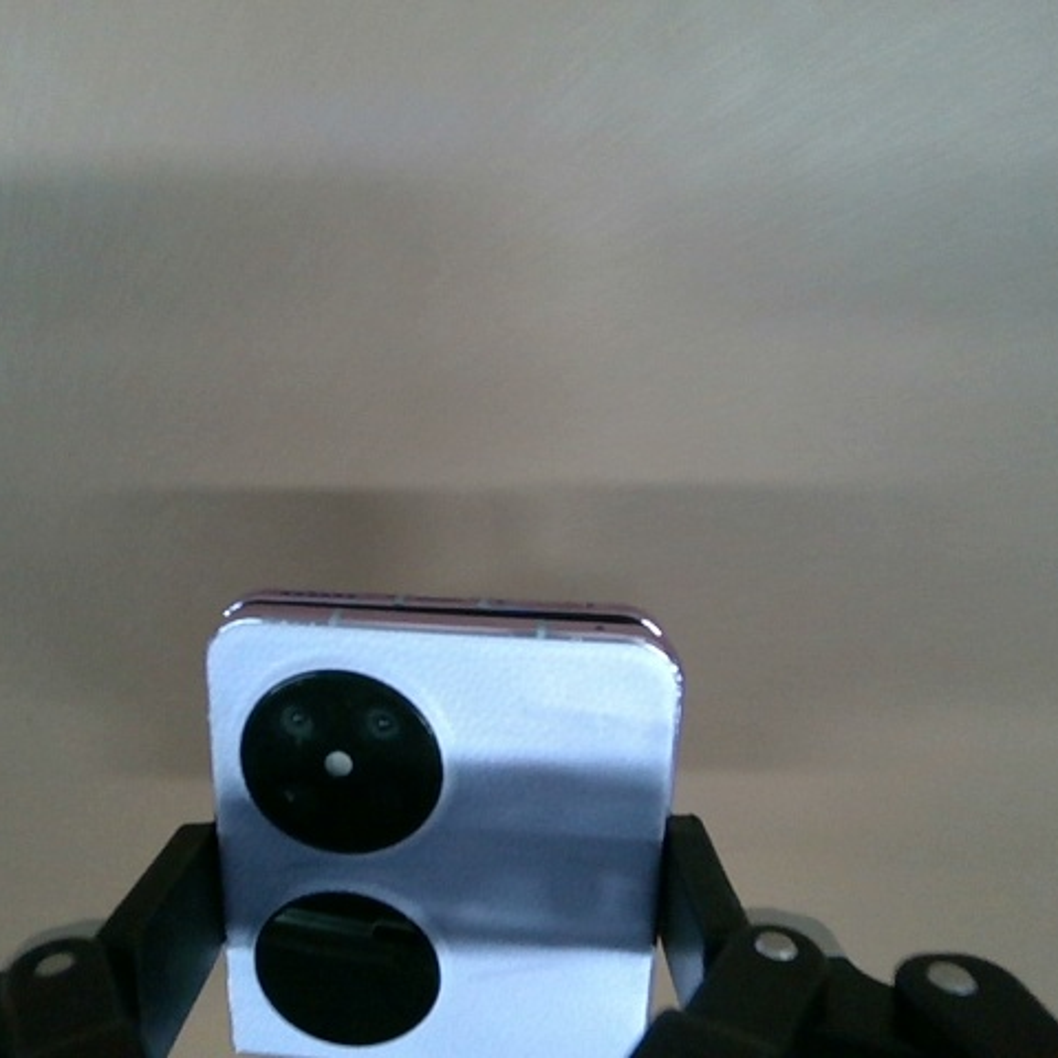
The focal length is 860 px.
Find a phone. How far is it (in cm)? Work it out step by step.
Position in the image: (444, 770)
Endpoints: (217, 824), (664, 824)
Apparent size = 664 − 217 = 447 px
Actual size ≈ 7.4 cm
Distance from the camera = focal length × actual size / apparent size = 860 × 7.4 / 447 = 14.2 cm
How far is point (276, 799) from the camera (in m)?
0.14
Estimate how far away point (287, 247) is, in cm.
20.0
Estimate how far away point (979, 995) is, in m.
0.10
